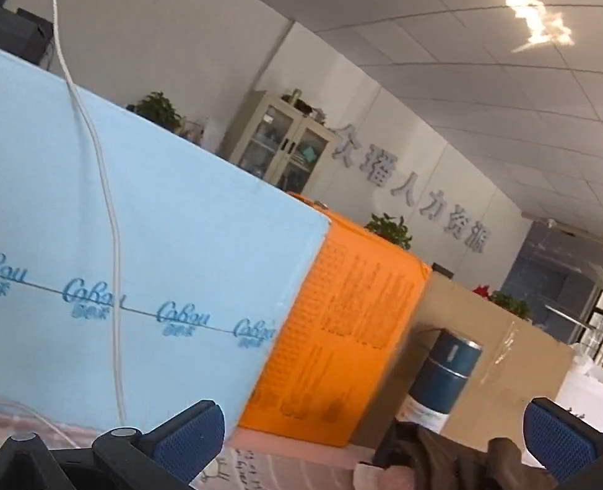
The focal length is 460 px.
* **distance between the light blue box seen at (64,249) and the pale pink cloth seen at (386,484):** 0.36 m
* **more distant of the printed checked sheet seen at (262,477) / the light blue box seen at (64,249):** the printed checked sheet
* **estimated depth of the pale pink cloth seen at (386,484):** 0.41 m
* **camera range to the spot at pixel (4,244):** 0.27 m
